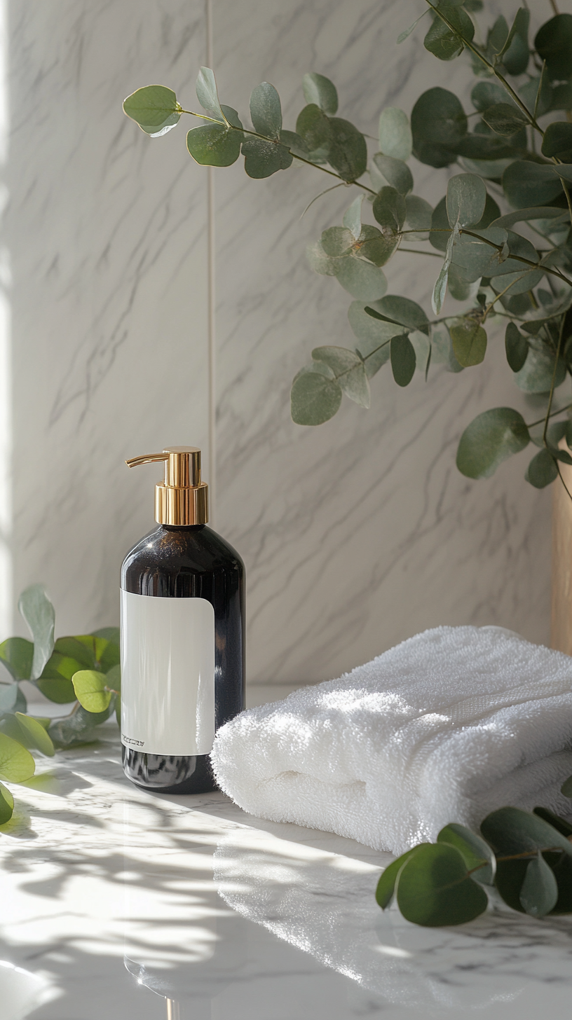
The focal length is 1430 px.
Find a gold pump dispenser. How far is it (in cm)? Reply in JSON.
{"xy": [179, 487], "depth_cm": 81.9}
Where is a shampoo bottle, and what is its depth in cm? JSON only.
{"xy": [179, 637], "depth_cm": 80.6}
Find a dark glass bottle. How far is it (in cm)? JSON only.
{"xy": [188, 579], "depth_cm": 80.7}
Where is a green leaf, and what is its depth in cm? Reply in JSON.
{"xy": [38, 624], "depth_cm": 93.6}
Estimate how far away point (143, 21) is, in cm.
97.1
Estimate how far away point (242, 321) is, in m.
1.004
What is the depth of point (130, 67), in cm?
97.4
